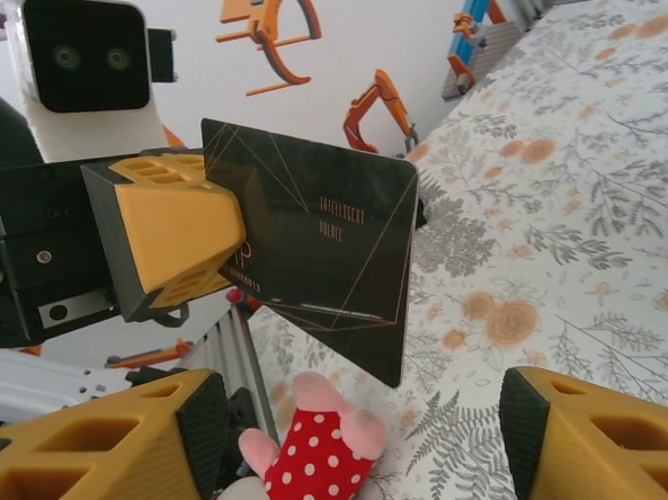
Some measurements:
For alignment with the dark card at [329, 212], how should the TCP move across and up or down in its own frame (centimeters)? left by 0.8 centimeters and up by 2.8 centimeters
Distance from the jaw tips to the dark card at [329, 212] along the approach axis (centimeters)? 3.0 centimeters
